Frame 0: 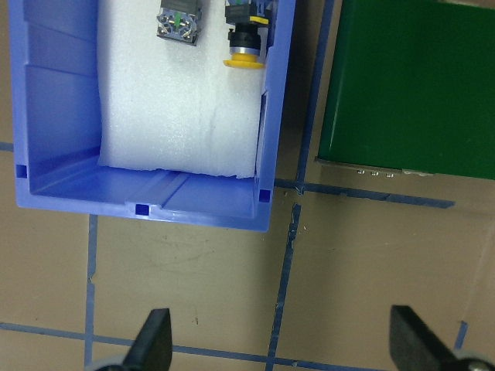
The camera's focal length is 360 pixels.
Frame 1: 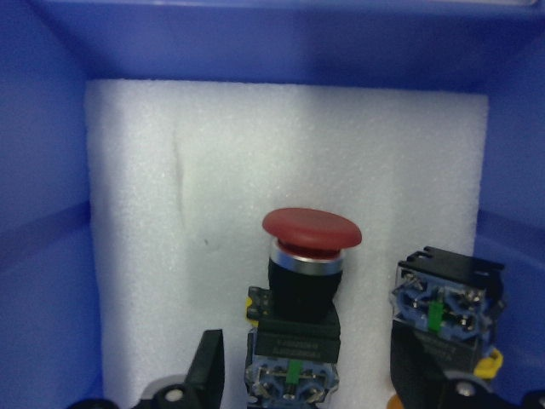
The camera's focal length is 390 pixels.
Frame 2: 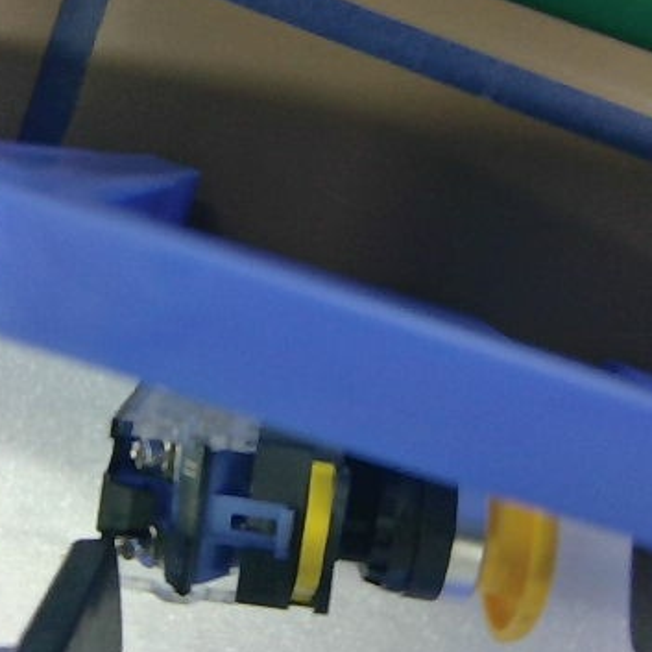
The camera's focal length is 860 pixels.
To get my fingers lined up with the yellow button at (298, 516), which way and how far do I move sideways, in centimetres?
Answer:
left: 1.3 cm
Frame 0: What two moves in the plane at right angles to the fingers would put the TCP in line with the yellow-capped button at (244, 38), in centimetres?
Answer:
left: 1.8 cm, up: 17.4 cm
